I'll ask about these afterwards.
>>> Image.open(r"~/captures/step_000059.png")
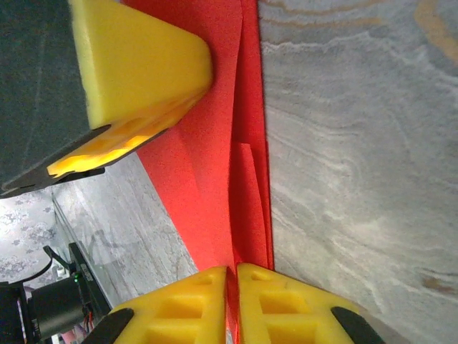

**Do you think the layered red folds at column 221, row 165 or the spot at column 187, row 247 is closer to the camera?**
layered red folds at column 221, row 165

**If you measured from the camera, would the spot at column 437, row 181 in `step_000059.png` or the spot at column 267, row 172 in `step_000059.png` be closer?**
spot at column 437, row 181 in `step_000059.png`

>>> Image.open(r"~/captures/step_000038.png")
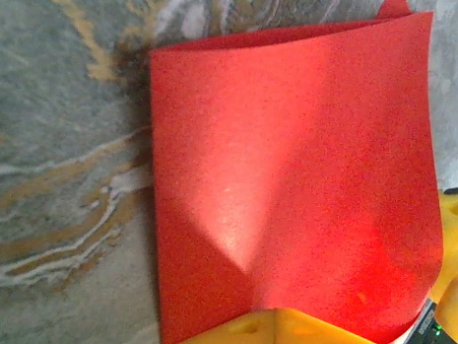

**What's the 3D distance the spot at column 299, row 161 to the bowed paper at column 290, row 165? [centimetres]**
0.3

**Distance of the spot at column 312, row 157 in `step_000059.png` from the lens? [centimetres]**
6.9

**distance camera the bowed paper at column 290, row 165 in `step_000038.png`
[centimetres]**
7.3

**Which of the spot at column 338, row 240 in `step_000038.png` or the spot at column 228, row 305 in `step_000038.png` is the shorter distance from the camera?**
spot at column 228, row 305 in `step_000038.png`

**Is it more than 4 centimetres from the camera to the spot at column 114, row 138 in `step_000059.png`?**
yep

